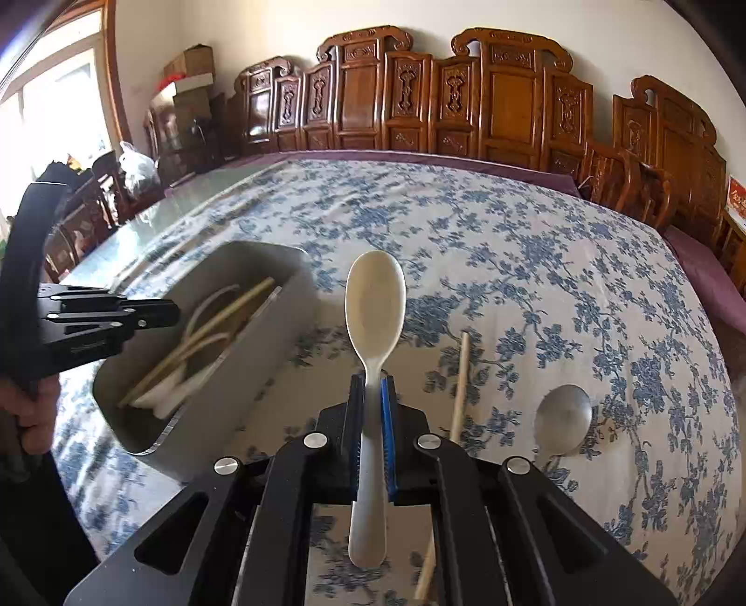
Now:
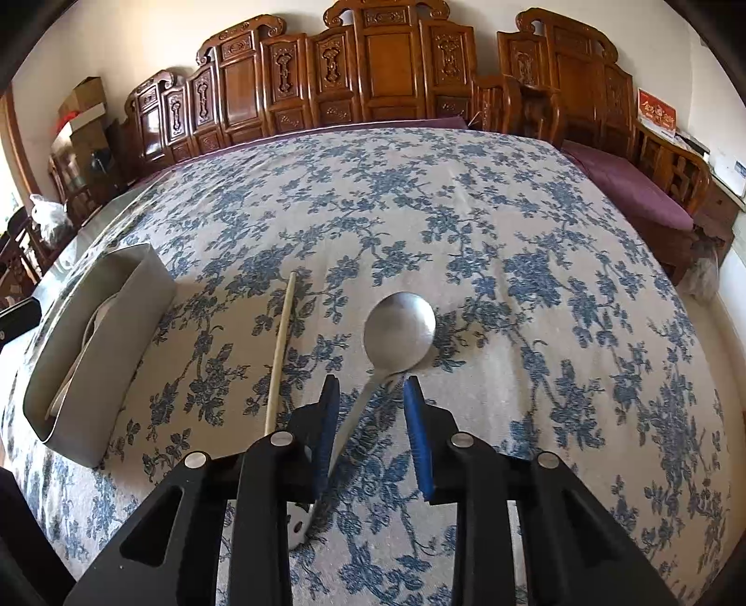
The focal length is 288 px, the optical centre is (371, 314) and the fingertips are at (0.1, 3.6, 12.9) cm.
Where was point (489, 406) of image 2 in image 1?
[609, 491]
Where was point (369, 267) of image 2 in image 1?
[533, 346]
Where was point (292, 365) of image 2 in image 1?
[468, 433]
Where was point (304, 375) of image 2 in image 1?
[479, 444]
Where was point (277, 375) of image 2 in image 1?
[457, 440]
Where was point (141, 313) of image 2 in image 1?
[284, 328]
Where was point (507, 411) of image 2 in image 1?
[619, 497]
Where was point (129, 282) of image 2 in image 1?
[283, 291]
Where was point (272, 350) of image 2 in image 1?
[449, 414]
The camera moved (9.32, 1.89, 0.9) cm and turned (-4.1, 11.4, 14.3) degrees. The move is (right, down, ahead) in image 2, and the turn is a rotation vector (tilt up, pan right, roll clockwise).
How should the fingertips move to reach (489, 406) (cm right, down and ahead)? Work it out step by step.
In image 1: (609, 491)
Lens distortion: too large to triangulate
Depth ~ 14.3 cm
Right of the camera ~ 6.5 cm
Down from the camera ~ 5.0 cm
Offset = (right, down, depth) - fingertips = (6.5, 5.0, 14.3) - (0.1, 3.6, 12.9) = (6.4, 1.4, 1.4) cm
If I closed now, would that point be between the fingertips? no
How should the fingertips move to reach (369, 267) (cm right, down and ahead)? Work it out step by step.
In image 1: (533, 346)
Lens distortion: too large to triangulate
Depth ~ 22.5 cm
Right of the camera = (x - centre x) * depth / focal length = (369 - 371) * 22.5 / 288 = -0.2 cm
Down from the camera = (y - centre y) * depth / focal length = (267 - 314) * 22.5 / 288 = -3.7 cm
Offset = (right, down, depth) - fingertips = (-0.2, -3.7, 22.5) - (0.1, 3.6, 12.9) = (-0.3, -7.3, 9.6) cm
If I closed now, would that point be between the fingertips? no
